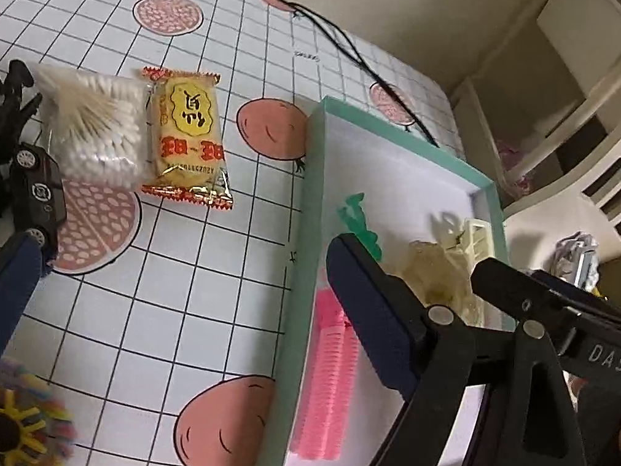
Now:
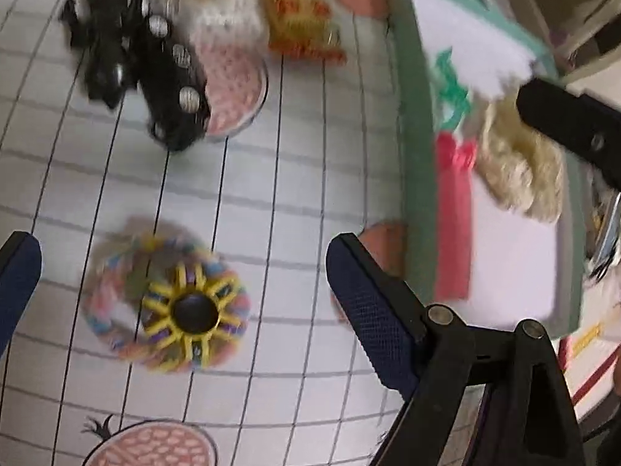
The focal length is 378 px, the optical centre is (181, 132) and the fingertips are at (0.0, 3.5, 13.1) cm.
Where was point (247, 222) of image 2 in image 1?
[89, 359]
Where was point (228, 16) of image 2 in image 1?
[105, 153]
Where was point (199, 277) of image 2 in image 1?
[9, 401]
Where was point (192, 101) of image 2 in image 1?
[37, 240]
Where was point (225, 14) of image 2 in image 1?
[101, 151]
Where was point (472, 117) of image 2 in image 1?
[381, 262]
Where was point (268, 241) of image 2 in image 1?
[108, 380]
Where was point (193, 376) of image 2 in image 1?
out of view
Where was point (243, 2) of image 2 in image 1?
[123, 139]
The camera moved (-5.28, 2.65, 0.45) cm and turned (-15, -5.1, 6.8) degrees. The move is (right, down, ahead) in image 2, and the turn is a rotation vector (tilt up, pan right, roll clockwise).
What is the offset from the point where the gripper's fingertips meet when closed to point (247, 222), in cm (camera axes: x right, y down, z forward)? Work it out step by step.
Match in image 1: (89, 359)
Lens distortion: too large to triangulate
Depth by eye ~ 18.6 cm
Right of the camera = (x - centre x) * depth / focal length = (247 - 181) * 18.6 / 378 = 3.2 cm
Down from the camera = (y - centre y) * depth / focal length = (222 - 132) * 18.6 / 378 = 4.4 cm
From the fingertips = (right, down, depth) - fingertips = (3.2, 4.4, 18.6) - (0.0, 3.5, 13.1) = (3.2, 0.9, 5.5) cm
Is that point where the fingertips would close? no
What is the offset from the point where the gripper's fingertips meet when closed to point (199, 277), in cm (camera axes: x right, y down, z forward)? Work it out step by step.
Match in image 1: (9, 401)
Lens distortion: too large to triangulate
Depth by eye ~ 13.4 cm
Right of the camera ~ 0.6 cm
Down from the camera ~ 5.4 cm
From the fingertips = (right, down, depth) - fingertips = (0.6, 5.4, 13.4) - (0.0, 3.5, 13.1) = (0.6, 1.9, 0.3) cm
Is that point where the fingertips would close? no
